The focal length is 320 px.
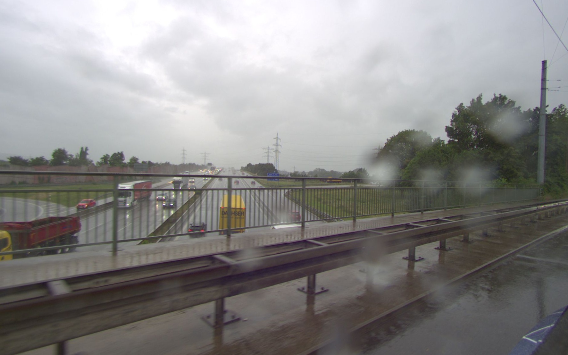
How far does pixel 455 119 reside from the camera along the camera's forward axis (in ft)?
118

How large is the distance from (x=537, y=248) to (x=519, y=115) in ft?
105

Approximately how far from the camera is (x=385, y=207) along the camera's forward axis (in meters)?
11.3

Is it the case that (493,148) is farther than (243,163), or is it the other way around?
(493,148)

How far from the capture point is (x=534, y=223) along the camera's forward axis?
36.1ft

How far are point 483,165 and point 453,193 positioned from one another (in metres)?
20.3

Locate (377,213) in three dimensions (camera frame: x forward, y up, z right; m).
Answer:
(10.94, -1.17, 3.20)

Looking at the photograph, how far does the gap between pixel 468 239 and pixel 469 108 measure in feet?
111

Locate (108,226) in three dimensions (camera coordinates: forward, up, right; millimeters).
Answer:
(5394, -806, -3017)

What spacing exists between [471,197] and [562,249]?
10063mm

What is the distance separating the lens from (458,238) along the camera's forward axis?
768 cm

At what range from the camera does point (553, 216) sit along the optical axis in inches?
538

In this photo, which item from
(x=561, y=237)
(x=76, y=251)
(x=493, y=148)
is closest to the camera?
(x=561, y=237)

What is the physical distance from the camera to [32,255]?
23.1 m

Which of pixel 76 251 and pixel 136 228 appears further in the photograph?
pixel 76 251

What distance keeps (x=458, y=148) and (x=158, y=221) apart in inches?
1511

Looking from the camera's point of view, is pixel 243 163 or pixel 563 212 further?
pixel 243 163

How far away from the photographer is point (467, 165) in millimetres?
30466

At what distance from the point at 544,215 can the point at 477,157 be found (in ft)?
68.8

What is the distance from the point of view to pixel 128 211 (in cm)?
568

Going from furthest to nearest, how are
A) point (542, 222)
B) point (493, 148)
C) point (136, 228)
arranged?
point (493, 148) > point (542, 222) > point (136, 228)

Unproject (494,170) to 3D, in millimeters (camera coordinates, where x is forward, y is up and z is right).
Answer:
(31921, 668, 20784)

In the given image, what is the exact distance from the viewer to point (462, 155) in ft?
107
